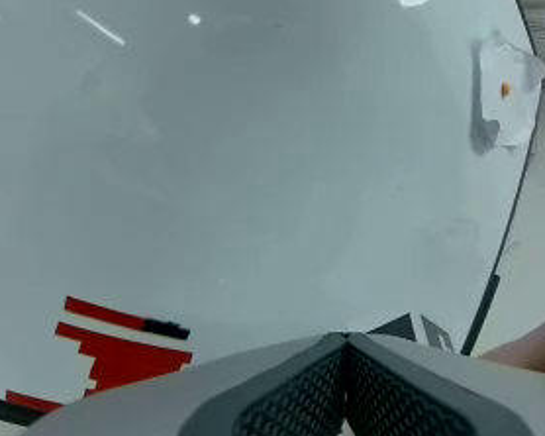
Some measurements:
Input: Judging from the image, how far is point 149,262 from point 285,142? [millimeters] Answer in a sentence.
Output: The estimated distance from point 285,142 to point 149,262 is 140 mm.
Input: How far away does point 120,228 sit from the point where this was shot? [millimeters] Answer in a sentence.
Output: In this image, the depth of point 120,228 is roughly 199 mm.
Input: Depth reading at point 149,262? [millimeters] Answer in a sentence.
Output: Point 149,262 sits 214 mm from the camera.
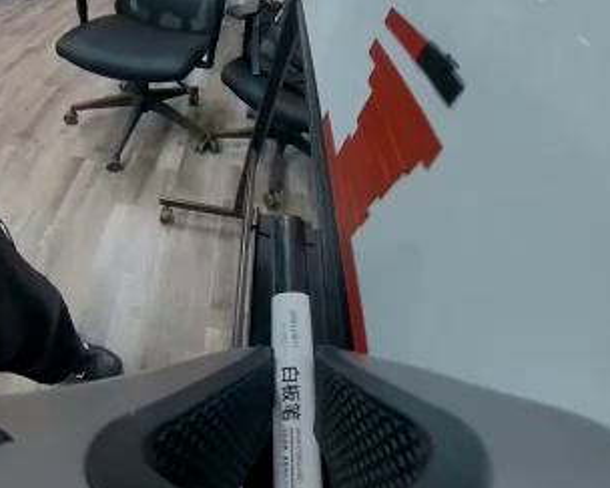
Input: Judging from the image, how far is point 398,131 from point 113,346? [millimeters] Answer in a sentence.
Output: The estimated distance from point 113,346 to point 398,131 is 956 mm.
Input: How far away does point 398,131 sit from the point where this was shot? [millimeters] Answer in a sentence.
Output: In this image, the depth of point 398,131 is roughly 128 mm.
Input: Depth reading at point 219,133? [millimeters] Answer in a sentence.
Output: Point 219,133 sits 1263 mm from the camera.
